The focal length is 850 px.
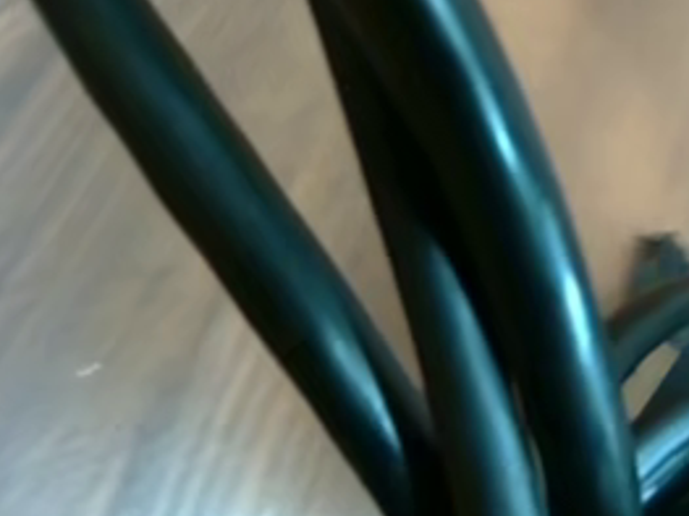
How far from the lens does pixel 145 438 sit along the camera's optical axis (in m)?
0.278

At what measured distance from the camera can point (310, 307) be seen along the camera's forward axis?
0.217 feet

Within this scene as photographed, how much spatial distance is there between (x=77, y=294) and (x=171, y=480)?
0.209ft

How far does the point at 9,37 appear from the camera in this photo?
0.269 metres

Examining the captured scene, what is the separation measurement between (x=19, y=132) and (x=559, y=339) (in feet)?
0.776

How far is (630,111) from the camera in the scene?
0.473 m

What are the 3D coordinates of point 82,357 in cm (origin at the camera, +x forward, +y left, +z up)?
(27.0, 7.3, -2.8)

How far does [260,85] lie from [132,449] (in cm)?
13.1

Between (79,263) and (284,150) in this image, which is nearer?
(79,263)

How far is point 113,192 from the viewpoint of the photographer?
0.282 m

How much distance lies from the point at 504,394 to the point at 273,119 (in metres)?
0.269

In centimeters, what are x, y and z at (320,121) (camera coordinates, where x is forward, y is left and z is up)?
(33.3, 0.7, 5.2)

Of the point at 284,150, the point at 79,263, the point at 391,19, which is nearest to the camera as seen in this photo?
the point at 391,19

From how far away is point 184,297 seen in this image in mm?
291

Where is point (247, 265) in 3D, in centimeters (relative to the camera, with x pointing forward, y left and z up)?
(6.6, 0.7, -0.1)

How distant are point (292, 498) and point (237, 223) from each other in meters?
0.256

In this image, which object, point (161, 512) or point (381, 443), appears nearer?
point (381, 443)

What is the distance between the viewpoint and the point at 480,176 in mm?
57

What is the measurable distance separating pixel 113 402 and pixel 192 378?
0.084 ft

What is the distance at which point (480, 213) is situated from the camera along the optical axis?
58 millimetres

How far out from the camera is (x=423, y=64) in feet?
0.184

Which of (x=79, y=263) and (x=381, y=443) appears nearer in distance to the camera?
(x=381, y=443)

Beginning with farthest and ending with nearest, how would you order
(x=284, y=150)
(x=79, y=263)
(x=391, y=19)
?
(x=284, y=150)
(x=79, y=263)
(x=391, y=19)
